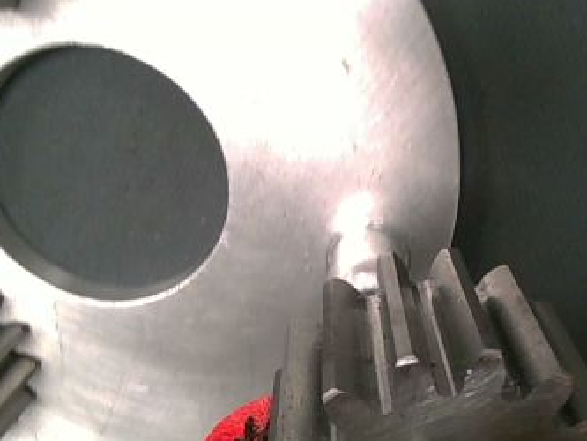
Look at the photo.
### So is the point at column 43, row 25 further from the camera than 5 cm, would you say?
Yes

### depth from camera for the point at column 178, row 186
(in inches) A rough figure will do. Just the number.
6

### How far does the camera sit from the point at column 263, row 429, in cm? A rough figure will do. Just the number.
8

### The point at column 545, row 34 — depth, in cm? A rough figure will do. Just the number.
12

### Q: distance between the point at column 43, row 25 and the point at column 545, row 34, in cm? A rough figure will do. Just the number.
9

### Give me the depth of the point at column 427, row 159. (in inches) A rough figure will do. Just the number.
5

